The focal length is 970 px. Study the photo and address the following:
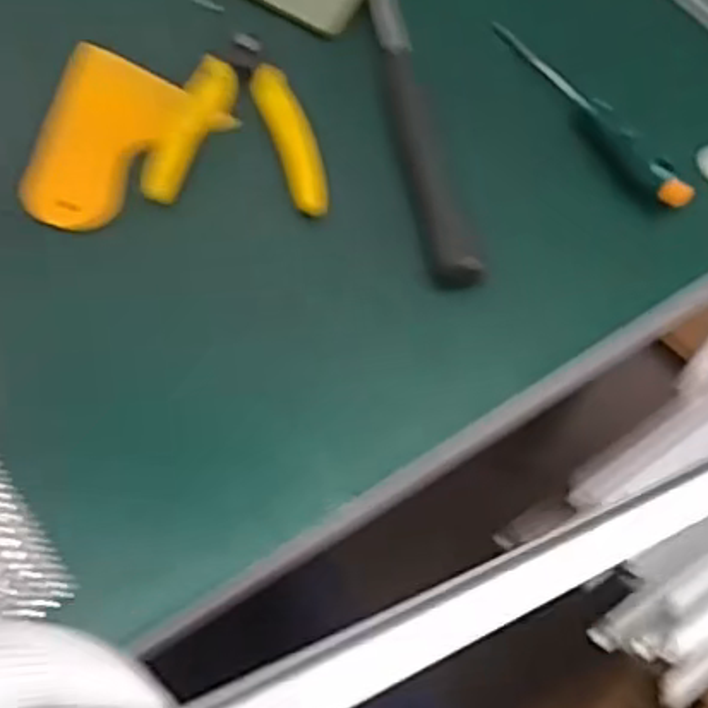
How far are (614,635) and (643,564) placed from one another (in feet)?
0.148

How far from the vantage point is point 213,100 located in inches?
18.76

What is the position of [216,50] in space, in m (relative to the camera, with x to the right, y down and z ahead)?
(-0.070, -0.155, 0.494)

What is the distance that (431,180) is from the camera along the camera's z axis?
455 mm

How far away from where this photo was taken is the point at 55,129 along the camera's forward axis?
18.23 inches

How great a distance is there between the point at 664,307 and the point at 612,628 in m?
0.190

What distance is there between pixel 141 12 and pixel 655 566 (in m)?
0.418

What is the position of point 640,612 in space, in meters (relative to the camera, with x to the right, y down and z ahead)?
(0.162, 0.146, 0.547)

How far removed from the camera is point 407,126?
1.566ft

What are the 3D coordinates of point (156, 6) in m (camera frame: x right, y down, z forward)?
(-0.104, -0.184, 0.513)

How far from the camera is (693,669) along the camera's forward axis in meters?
0.547

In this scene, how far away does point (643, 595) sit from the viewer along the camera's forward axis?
21.70 inches

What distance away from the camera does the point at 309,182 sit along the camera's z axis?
1.491 feet

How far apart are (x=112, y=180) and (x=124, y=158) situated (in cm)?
1.3

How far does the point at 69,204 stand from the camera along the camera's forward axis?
446 millimetres

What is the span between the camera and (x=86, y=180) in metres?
0.452

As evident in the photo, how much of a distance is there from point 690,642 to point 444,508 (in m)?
0.156

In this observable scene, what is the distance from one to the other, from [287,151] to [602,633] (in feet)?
1.035
